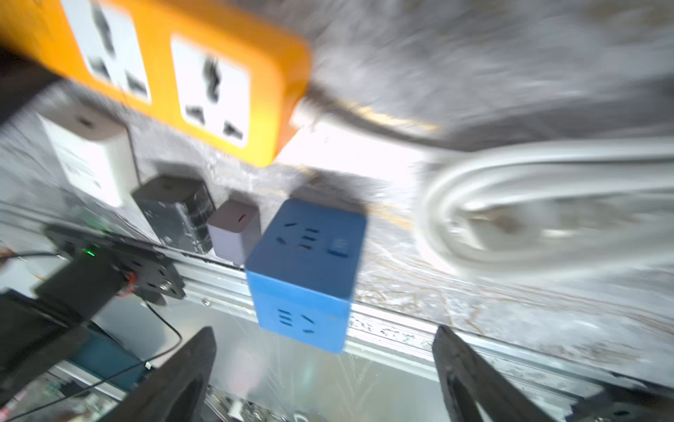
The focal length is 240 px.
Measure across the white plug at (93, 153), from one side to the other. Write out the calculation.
Real span ≈ 5.7 cm
Edge pixels: (62, 168), (128, 137)
Span in the image = √((128 - 62)² + (168 - 137)²) = 73 px
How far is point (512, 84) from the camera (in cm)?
9.9
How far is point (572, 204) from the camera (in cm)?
9.9
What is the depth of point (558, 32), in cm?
8.7
